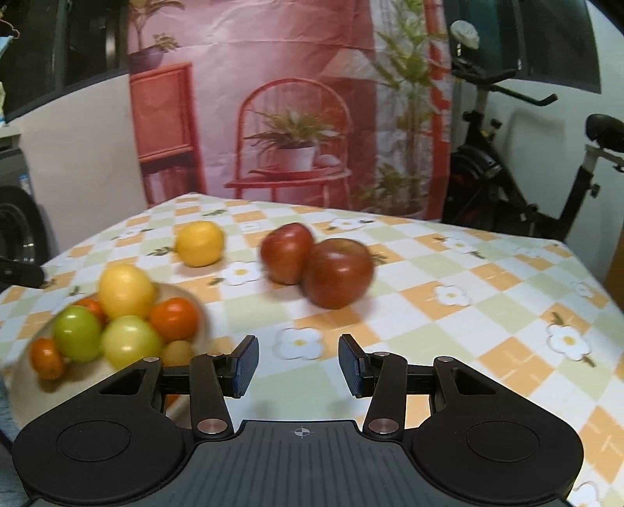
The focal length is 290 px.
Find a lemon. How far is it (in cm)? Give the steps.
Location: (200, 243)
Edge pixels: (199, 221), (199, 266)
Apparent size = 266 - 221 = 45 px
Real size ~ 5.4 cm
Distance from the camera = focal length * real size / apparent size = 290 * 5.4 / 45 = 34.8 cm
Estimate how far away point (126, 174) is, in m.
1.029
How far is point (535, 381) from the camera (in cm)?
15.6
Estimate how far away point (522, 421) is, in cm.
4.6
